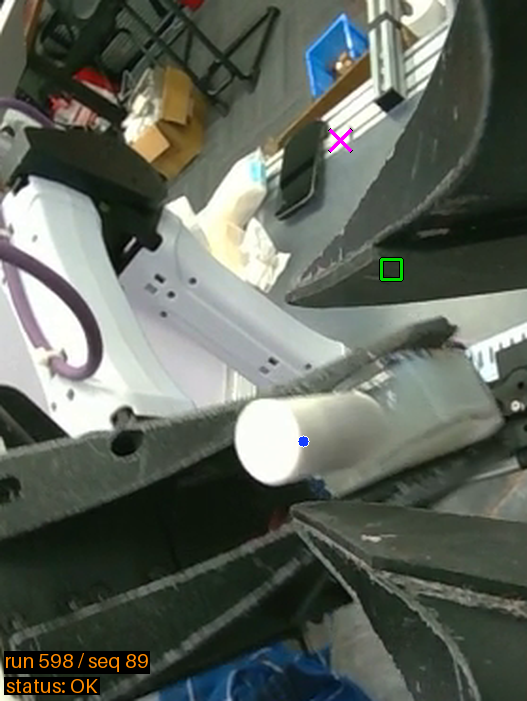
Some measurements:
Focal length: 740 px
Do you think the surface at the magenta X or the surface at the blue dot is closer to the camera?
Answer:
the surface at the blue dot
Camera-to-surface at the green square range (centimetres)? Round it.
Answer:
approximately 10 cm
